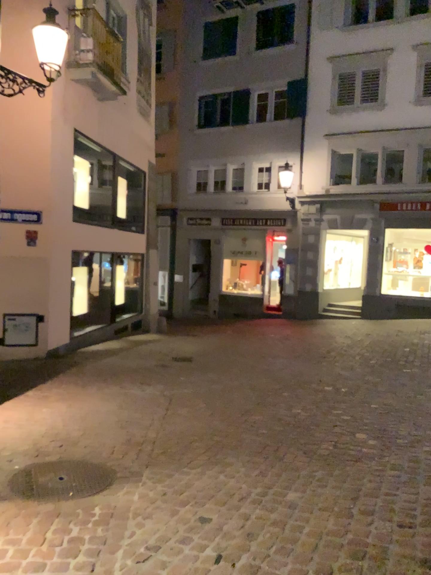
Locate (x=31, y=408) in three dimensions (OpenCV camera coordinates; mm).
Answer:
(-1813, 1262, 4754)

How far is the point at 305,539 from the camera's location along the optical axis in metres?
2.36

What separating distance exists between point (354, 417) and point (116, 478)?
2194 mm

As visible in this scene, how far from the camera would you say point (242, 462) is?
340cm

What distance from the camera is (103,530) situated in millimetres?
2543

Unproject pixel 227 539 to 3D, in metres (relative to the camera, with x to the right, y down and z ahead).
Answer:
(0.06, 1.29, 2.41)

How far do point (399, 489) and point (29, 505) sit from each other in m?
2.16

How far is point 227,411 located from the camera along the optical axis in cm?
479

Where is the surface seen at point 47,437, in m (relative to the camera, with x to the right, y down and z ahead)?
(-1.38, 1.29, 3.96)

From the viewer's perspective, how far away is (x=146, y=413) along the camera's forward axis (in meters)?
4.77

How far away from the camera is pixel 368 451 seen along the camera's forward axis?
3461 mm

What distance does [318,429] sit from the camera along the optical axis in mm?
4059

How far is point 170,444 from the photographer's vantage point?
12.6 feet

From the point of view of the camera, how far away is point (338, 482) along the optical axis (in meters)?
2.96
